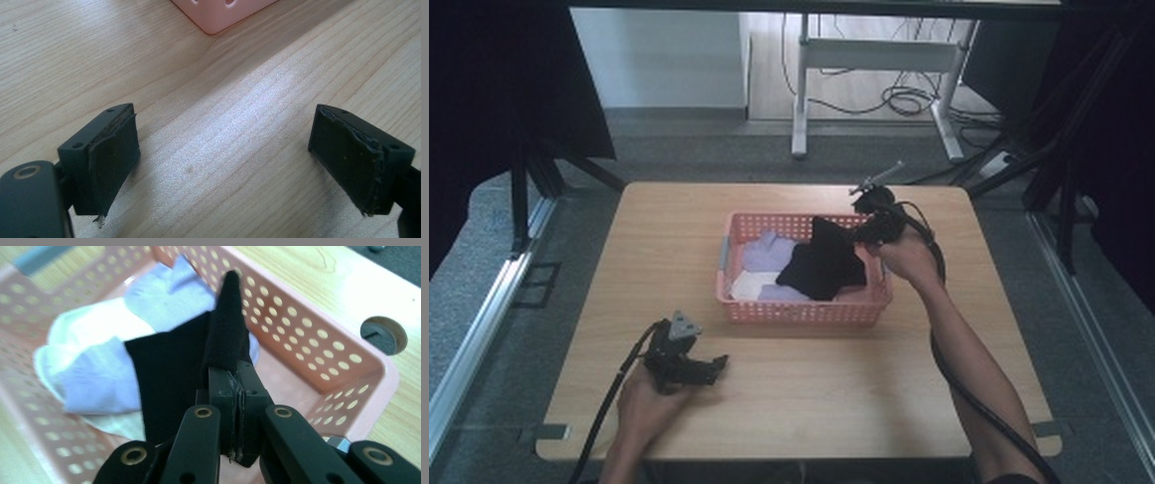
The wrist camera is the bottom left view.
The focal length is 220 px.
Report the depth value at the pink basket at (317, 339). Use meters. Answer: Approximately 0.179 meters.
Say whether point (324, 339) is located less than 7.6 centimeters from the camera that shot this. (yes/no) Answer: No
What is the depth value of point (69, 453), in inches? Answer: That's 6.1 inches.
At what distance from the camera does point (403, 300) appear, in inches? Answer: 10.0 inches, roughly.
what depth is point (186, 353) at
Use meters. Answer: It's 0.218 meters away.
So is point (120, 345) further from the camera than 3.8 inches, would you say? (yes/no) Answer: Yes
